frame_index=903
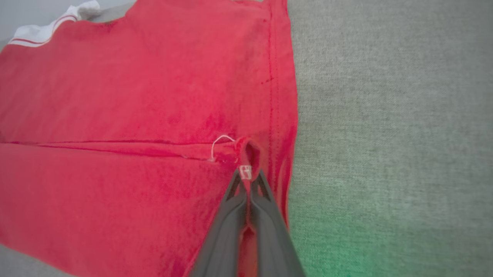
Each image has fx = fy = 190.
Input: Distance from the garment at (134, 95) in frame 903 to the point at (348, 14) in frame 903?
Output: ~0.185 m.
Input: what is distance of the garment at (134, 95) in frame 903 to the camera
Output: ~0.152 m.
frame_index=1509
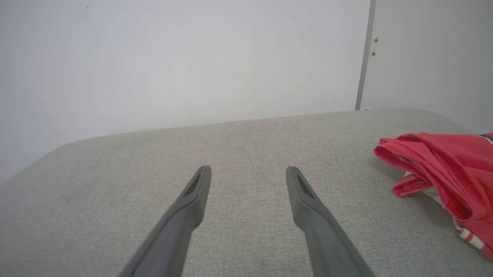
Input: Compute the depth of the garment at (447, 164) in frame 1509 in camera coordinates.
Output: ~0.183 m.
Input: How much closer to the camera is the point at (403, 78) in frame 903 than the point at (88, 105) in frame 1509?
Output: 0.552 m.
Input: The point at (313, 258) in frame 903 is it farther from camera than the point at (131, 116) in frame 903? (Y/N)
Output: N.
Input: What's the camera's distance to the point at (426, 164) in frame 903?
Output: ~0.100 m.
